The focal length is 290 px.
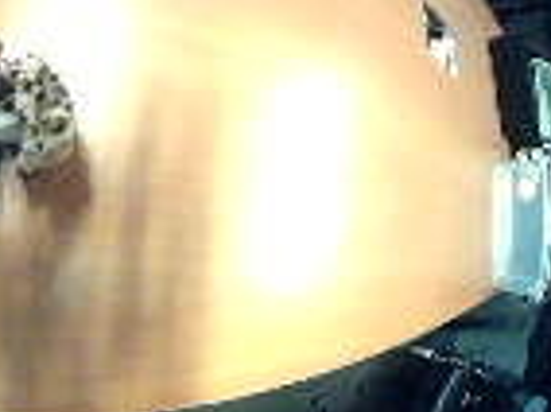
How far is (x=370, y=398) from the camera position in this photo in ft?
5.602

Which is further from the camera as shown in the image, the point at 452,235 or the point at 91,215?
the point at 452,235

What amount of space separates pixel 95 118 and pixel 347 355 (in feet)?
1.465

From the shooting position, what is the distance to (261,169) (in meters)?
0.316

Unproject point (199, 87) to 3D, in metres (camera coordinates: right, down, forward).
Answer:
(-0.073, -0.120, 0.275)

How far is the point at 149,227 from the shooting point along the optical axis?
0.806 ft

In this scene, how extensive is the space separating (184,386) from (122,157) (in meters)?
0.238

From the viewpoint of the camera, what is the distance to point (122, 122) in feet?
0.762

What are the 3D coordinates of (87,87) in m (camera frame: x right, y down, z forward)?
(-0.160, -0.108, 0.213)

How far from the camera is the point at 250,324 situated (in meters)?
0.306

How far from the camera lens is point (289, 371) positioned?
0.338m

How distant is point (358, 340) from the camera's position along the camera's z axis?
419 mm

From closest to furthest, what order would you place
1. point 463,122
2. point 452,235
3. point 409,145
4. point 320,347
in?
point 320,347
point 409,145
point 452,235
point 463,122

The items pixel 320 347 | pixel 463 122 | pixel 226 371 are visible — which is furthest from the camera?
pixel 463 122

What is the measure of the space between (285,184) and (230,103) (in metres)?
0.108

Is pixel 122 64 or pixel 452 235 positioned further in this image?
pixel 452 235

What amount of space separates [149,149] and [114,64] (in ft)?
0.286

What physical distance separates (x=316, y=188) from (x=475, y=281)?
2.301 ft

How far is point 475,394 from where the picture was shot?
1.575 meters

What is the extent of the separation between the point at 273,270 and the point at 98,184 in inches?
8.01

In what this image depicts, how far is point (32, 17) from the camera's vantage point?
179mm

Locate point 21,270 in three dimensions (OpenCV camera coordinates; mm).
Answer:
(-208, 47, 179)

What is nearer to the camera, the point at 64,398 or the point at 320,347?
the point at 64,398
